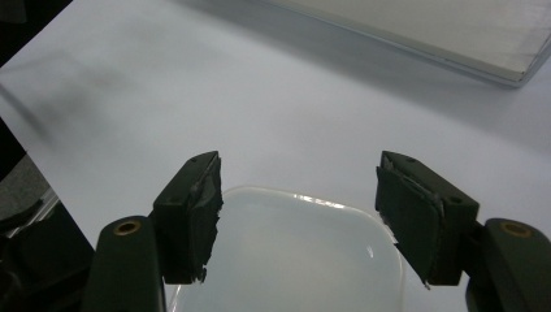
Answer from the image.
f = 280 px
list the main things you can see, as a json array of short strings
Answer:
["black gripper fingers", "pale rounded dish or tray", "white tabletop", "flat pale object with a straight edge"]
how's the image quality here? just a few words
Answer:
a bit dim and grainy
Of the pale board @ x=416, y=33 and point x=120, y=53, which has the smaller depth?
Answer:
The pale board @ x=416, y=33.
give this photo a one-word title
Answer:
gripper
